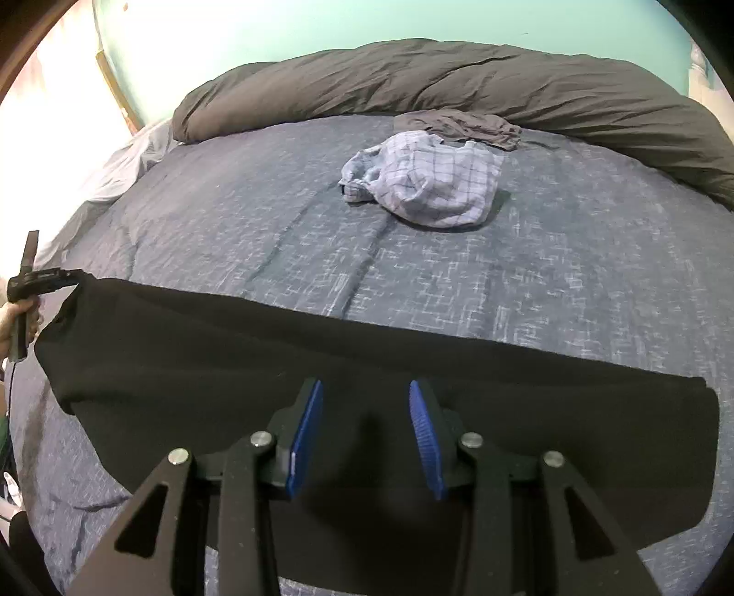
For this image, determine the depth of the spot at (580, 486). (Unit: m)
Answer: 0.05 m
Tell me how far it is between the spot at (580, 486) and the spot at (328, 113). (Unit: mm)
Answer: 753 mm
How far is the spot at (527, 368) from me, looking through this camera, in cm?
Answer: 15 cm
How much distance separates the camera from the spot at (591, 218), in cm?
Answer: 25 cm
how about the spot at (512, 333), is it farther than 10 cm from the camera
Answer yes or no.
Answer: yes
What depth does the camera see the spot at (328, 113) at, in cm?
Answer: 56 cm
